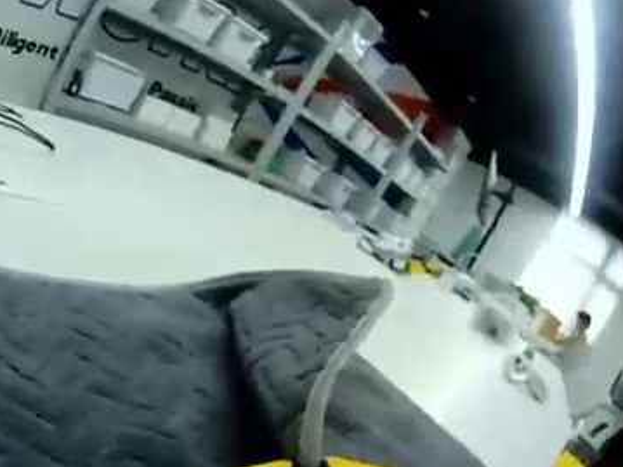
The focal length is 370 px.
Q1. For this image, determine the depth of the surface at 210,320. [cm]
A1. 24.3 centimeters

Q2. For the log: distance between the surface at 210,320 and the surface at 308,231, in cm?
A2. 65.9 centimeters

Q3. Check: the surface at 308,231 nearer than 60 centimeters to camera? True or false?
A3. false

